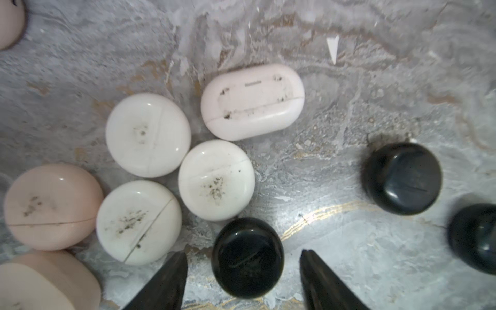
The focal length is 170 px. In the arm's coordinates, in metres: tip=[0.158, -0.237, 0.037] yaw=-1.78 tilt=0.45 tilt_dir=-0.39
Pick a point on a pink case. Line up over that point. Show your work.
Pink case: at (45, 281)
Spot straight below the gripper: (243, 250)
Gap right in the picture ≈ -0.110 m
Gap up in the picture ≈ -0.014 m
Picture right, in the arm's axes = (cos(yaw), sin(yaw)) = (cos(-1.78), sin(-1.78)) = (-0.208, -0.978)
Picture up, in the arm's axes = (-sin(yaw), cos(yaw)) = (0.978, -0.208)
Move = gap right · picture right + gap up · picture up = -0.110 · (-0.208, -0.978) + (-0.014) · (0.978, -0.208) = (0.009, 0.110) m
New position = tip + move = (0.158, -0.237) + (0.009, 0.110) = (0.167, -0.127) m
Distance to move = √(0.009² + 0.110²) = 0.110 m
Already lined up (within 0.02 m)? 0.110 ≥ 0.02, so no
